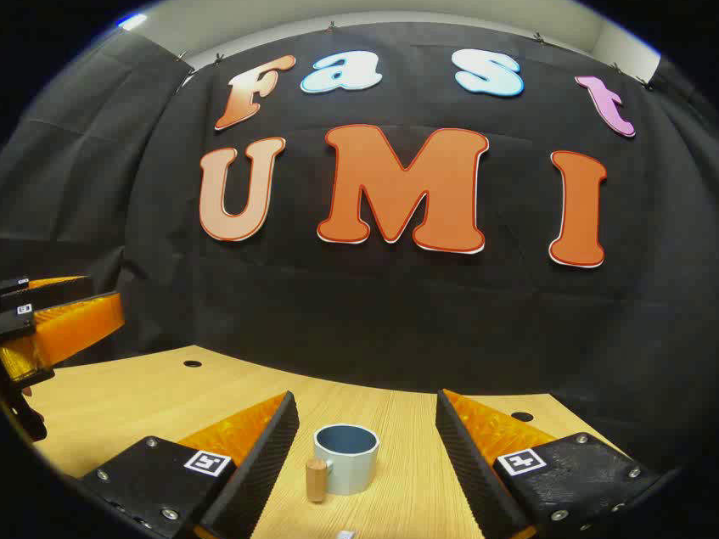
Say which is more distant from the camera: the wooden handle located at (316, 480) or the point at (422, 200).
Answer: the point at (422, 200)
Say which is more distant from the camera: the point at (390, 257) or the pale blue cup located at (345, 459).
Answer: the point at (390, 257)
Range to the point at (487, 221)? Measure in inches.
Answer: around 19.7 inches
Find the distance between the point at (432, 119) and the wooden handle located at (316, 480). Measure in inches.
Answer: around 28.2 inches
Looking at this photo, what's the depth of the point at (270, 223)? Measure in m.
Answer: around 0.614 metres
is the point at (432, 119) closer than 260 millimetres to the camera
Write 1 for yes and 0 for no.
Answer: 0
